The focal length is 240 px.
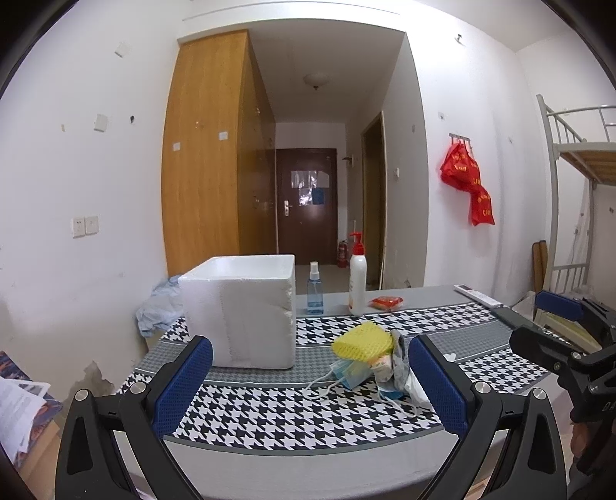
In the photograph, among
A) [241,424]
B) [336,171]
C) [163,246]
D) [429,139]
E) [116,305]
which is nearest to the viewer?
[241,424]

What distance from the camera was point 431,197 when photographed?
1397mm

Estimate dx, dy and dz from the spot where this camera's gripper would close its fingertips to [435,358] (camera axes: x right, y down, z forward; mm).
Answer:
(53, 3, -46)

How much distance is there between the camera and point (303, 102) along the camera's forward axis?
276.7 centimetres

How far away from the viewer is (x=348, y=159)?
3465 millimetres

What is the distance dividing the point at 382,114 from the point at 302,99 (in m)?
1.347

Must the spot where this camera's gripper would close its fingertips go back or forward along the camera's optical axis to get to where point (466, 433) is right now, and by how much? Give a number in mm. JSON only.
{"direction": "back", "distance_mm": 86}

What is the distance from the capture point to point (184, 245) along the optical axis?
1.509 metres

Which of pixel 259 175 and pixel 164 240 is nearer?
pixel 164 240

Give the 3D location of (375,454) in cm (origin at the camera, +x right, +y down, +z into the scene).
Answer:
(7.4, 21.2, 19.9)

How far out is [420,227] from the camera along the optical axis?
5.126ft

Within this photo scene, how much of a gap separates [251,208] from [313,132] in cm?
257.1

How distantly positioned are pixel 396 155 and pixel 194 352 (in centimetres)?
217.2

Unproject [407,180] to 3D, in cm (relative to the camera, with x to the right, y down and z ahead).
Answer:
(78.1, -69.8, 168.6)

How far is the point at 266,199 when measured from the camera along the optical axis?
9.366ft

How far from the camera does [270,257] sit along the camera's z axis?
18.91 inches

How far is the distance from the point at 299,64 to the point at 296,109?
1.290m

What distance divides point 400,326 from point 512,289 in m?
2.022

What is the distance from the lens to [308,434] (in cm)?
23.8

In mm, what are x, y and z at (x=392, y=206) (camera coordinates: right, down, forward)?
(763, -567, 2050)

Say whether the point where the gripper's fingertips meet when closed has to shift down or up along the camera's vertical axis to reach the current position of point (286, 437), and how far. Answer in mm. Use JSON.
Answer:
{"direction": "down", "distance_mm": 171}

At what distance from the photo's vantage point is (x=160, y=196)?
4.572 ft

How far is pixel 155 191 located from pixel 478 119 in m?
2.487

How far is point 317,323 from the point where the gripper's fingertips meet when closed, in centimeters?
41.4

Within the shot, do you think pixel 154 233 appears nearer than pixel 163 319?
No

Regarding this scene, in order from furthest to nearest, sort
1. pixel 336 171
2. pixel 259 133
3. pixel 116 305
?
1. pixel 336 171
2. pixel 259 133
3. pixel 116 305

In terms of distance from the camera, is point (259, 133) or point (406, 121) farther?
point (259, 133)
